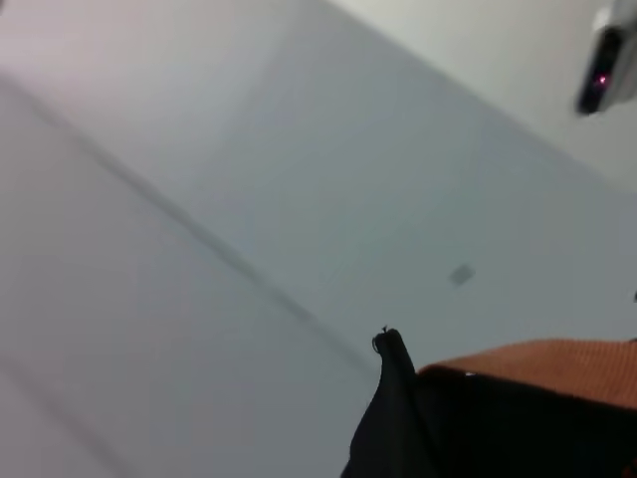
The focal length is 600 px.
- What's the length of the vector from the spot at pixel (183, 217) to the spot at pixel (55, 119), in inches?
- about 10.0 in
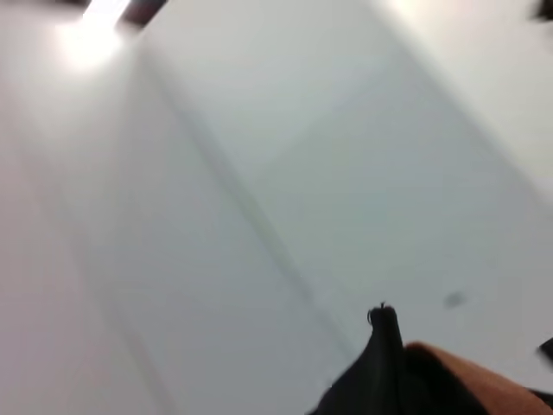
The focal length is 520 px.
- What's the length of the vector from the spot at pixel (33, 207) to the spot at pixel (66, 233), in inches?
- about 1.9 in
